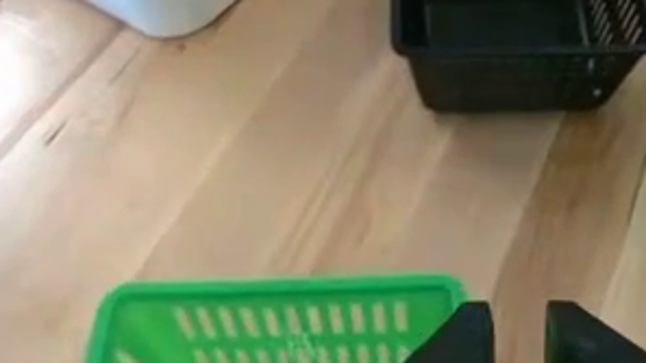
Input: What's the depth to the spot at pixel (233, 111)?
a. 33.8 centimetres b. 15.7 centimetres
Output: a
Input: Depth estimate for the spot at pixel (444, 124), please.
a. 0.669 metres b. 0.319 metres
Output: b
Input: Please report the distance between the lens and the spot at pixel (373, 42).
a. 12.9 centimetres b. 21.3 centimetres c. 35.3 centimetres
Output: c
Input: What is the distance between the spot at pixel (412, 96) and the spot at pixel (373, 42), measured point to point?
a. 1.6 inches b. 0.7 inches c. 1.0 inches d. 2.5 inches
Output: a
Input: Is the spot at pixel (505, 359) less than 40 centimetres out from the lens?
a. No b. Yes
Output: b
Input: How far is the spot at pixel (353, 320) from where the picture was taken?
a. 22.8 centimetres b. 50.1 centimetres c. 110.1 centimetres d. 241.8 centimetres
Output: a
